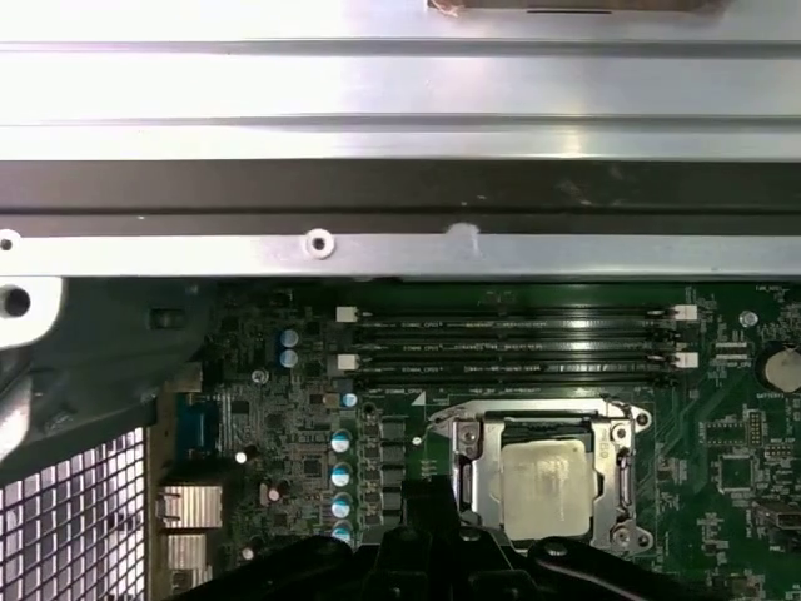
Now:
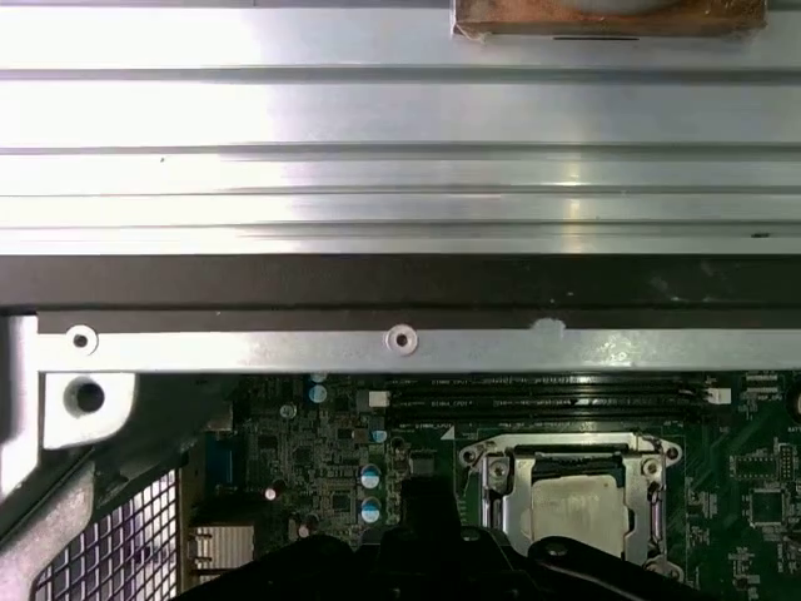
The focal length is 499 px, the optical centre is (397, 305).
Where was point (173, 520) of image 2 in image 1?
[140, 477]
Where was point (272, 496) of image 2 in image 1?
[242, 459]
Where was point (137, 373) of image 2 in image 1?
[62, 278]
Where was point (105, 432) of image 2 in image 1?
[30, 337]
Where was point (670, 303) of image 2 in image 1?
[581, 207]
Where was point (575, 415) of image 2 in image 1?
[545, 380]
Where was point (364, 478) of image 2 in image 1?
[335, 442]
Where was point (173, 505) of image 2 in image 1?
[140, 462]
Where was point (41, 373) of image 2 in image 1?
out of view
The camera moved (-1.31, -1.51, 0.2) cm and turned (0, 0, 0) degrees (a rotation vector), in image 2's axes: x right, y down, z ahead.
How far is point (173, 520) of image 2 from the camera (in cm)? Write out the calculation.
Match in image 1: (140, 477)
Lens distortion: small
With the camera's turn undone = (140, 477) rotated by (0, 0, 0) degrees = (140, 477)
Disparity in y = 477 - 520 = -43 px
Pixels from centre = 477 - 305 = 172 px
Depth = (focal length · move down - pixels from centre · move ahead) / disparity = (499 · (-1.51) - 172 · 0.2) / (-43) = (-753.49 - 34.4) / (-43) = -787.89 / (-43) = 18.3 cm
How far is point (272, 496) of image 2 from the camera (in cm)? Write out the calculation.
Match in image 1: (242, 459)
Lens distortion: small
With the camera's turn undone = (242, 459) rotated by (0, 0, 0) degrees = (242, 459)
Disparity in y = 459 - 496 = -37 px
Pixels from centre = 459 - 305 = 154 px
Depth = (focal length · move down - pixels from centre · move ahead) / disparity = (499 · (-1.51) - 154 · 0.2) / (-37) = (-753.49 - 30.8) / (-37) = -784.29 / (-37) = 21.2 cm
